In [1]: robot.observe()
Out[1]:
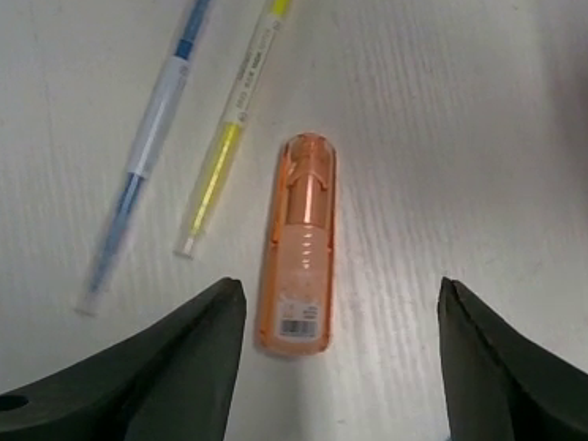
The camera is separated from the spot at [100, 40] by 251 millimetres.
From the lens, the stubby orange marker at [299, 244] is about 235 millimetres away.
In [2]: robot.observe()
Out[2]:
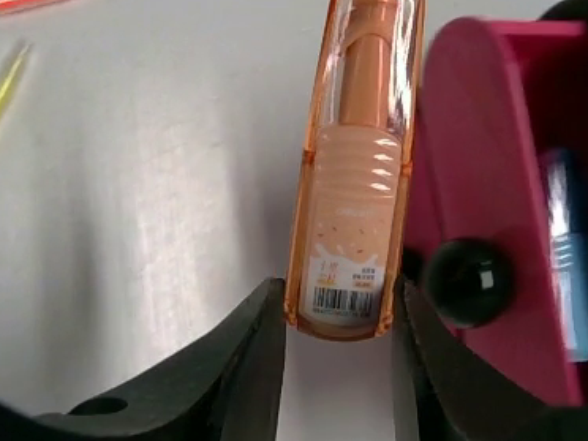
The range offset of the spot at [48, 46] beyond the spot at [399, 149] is 171 millimetres.
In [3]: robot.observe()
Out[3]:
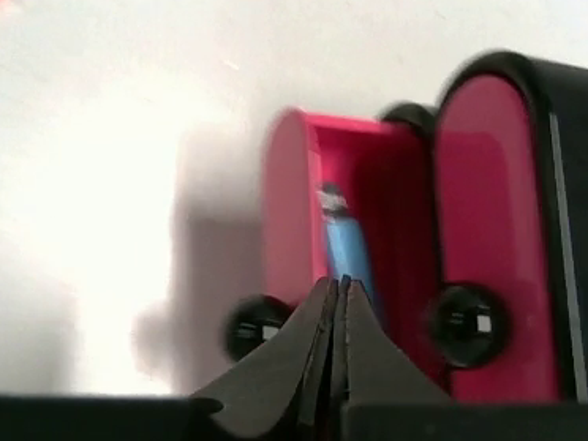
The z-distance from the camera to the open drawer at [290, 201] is 249 millimetres.
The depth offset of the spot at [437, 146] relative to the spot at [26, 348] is -44 millimetres.
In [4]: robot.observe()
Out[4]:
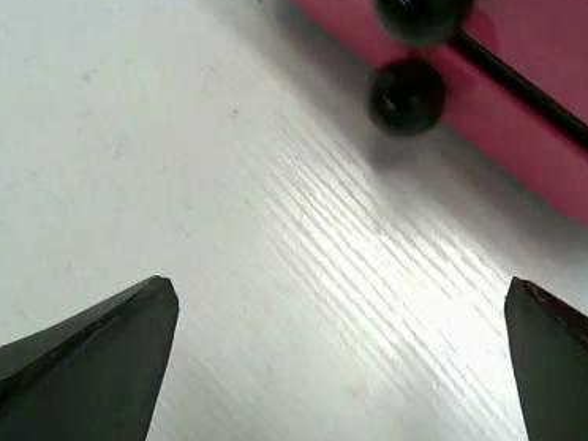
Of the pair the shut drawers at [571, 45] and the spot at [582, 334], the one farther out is the shut drawers at [571, 45].
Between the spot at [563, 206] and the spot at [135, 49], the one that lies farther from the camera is the spot at [135, 49].
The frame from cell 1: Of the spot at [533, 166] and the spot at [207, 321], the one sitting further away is the spot at [533, 166].
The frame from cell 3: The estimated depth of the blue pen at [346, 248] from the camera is 272 millimetres.
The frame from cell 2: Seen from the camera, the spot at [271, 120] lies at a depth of 348 millimetres.
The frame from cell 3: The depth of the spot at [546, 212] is 190 millimetres.
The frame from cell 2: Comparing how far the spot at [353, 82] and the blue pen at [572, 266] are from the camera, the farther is the blue pen at [572, 266].
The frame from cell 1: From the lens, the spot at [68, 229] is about 242 millimetres away.
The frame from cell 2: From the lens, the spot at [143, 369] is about 305 millimetres away.
